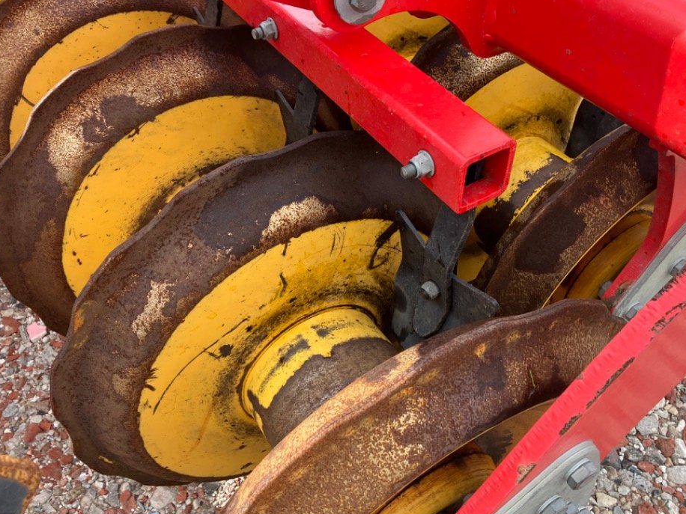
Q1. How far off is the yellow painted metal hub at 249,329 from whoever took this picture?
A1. approx. 1197 millimetres

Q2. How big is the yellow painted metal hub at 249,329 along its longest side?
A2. approx. 375 millimetres

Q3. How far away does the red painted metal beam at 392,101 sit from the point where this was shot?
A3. approx. 1061 millimetres

